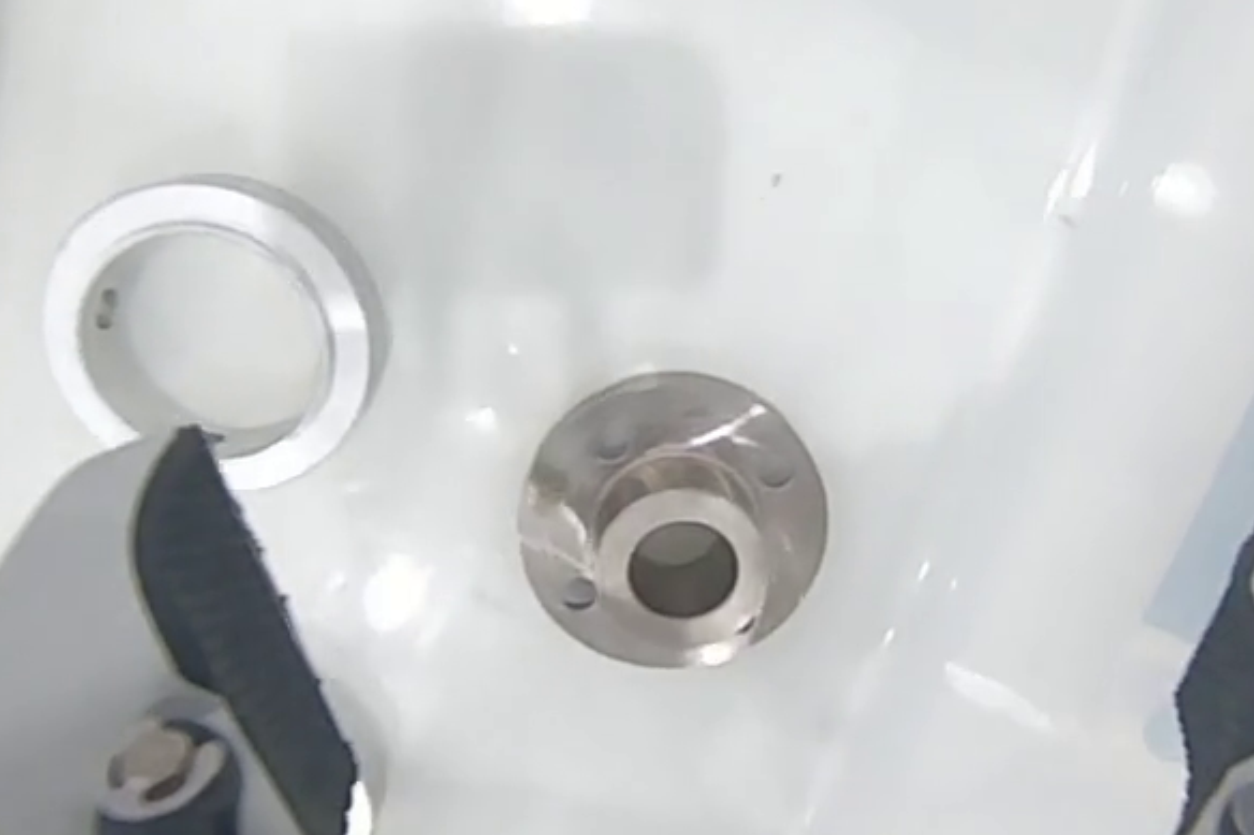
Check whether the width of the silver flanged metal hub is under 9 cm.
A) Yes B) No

A

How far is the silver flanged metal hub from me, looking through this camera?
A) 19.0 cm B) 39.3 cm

A

